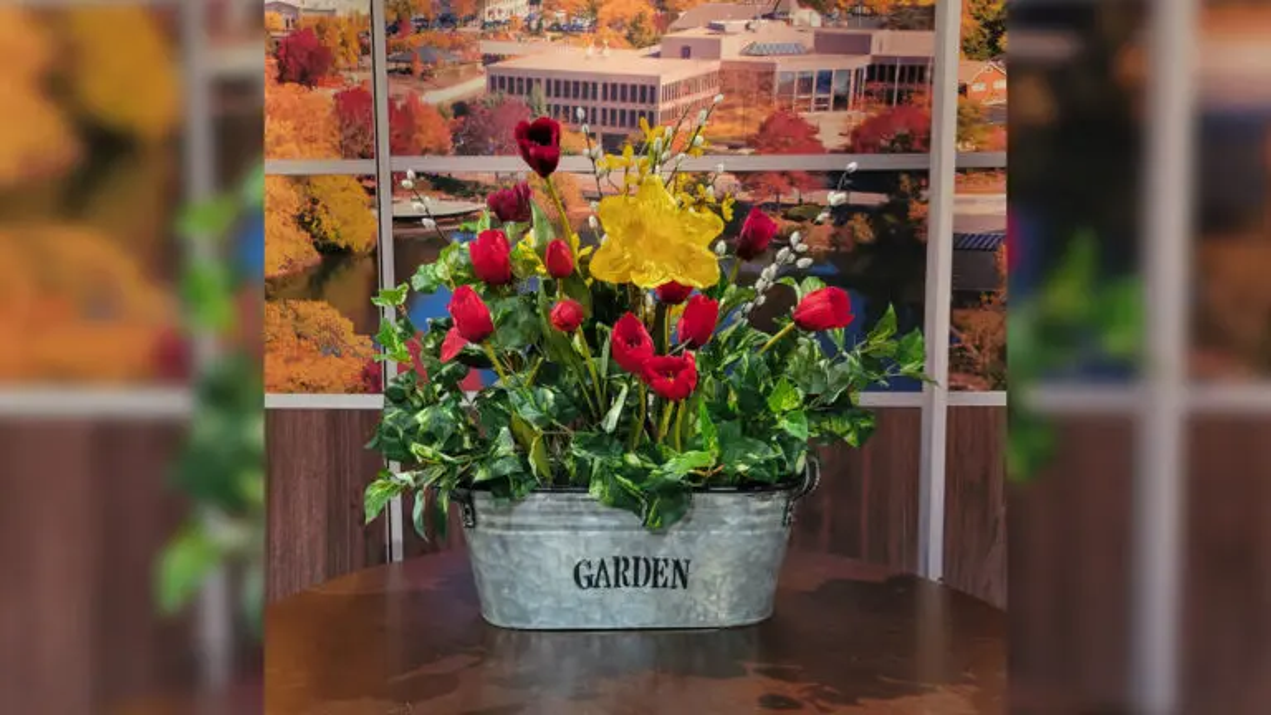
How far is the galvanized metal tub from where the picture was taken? 178 cm or so.
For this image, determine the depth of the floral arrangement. Close to 168 cm.
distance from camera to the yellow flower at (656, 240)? Its depth is about 170 cm.
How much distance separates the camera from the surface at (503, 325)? About 177 cm from the camera.
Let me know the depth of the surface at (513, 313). Roughly 176 cm from the viewpoint.
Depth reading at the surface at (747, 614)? About 183 cm.
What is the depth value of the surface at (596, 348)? The camera is 184 cm from the surface at (596, 348).
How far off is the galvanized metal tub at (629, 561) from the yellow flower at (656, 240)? My estimate is 34 cm.
